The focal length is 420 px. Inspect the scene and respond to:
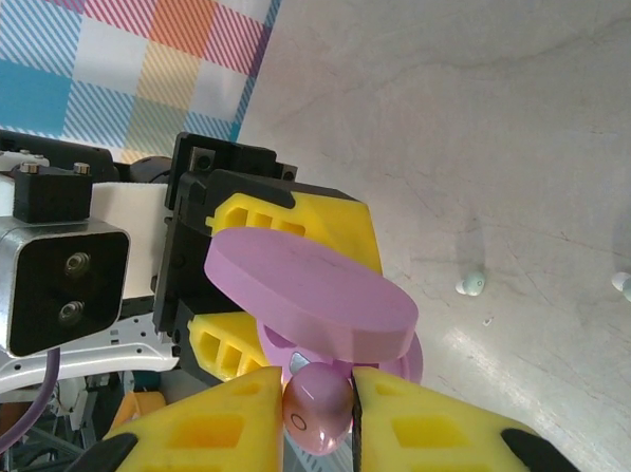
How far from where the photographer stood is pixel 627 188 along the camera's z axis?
0.933ft

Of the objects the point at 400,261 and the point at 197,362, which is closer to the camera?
the point at 197,362

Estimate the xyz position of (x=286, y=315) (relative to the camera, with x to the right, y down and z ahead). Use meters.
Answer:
(-0.006, 0.017, 0.087)

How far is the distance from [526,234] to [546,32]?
16.5cm

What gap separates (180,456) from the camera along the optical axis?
5.8 centimetres

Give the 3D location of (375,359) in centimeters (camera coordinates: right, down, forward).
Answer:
(1.3, 2.6, 8.7)

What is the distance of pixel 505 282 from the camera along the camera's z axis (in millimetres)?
343

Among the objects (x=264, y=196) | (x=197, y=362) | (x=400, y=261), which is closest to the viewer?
(x=264, y=196)

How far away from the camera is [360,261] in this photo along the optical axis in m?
0.140

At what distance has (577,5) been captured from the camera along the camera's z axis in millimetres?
317

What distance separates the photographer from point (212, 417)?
70 millimetres

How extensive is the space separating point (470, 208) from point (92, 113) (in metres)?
0.559

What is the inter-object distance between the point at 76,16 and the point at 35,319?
1.922 feet

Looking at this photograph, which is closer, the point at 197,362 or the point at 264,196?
the point at 264,196

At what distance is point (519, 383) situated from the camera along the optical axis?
1.081 feet

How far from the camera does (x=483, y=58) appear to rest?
373mm

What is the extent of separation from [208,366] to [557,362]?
0.891 feet

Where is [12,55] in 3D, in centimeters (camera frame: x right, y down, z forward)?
(-39.8, -23.8, 53.4)

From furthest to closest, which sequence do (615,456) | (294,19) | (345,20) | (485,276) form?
(294,19) > (345,20) > (485,276) > (615,456)

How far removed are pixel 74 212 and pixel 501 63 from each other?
35.7 centimetres

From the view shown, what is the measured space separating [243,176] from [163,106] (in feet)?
1.965

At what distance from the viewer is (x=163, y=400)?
0.841 m

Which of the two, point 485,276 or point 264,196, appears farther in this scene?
point 485,276
